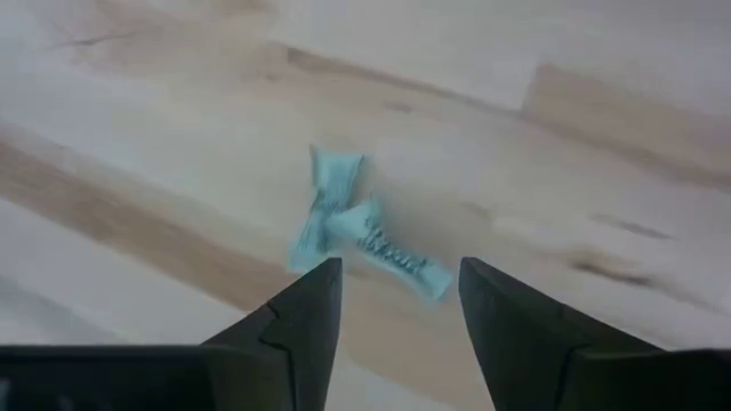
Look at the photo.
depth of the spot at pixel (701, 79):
14.4 centimetres
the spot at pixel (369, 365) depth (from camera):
17.3 centimetres
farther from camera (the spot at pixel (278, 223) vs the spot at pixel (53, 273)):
the spot at pixel (53, 273)
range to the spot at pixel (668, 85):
14.6 centimetres
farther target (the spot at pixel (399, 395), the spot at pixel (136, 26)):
the spot at pixel (136, 26)
